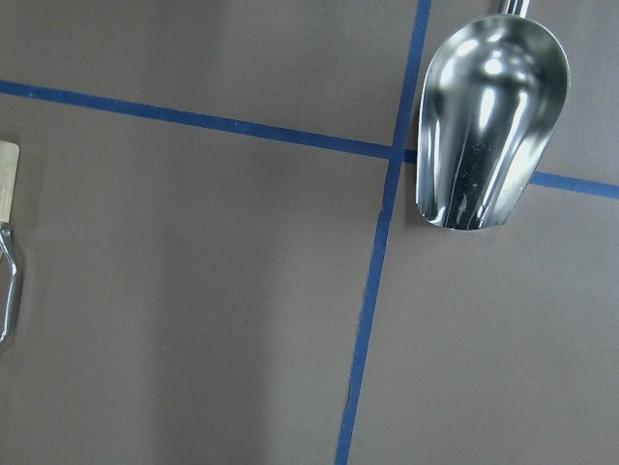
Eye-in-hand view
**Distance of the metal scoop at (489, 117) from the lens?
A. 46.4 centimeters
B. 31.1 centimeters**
B

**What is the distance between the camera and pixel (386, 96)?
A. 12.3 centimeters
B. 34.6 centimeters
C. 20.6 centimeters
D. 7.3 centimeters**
B

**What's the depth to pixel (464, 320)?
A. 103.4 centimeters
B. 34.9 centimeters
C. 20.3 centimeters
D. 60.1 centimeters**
B

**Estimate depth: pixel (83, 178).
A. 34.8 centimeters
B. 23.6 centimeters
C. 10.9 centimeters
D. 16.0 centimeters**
A

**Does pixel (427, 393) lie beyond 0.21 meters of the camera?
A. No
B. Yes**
B

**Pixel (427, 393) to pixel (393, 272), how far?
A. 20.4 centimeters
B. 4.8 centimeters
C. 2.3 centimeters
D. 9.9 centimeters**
D

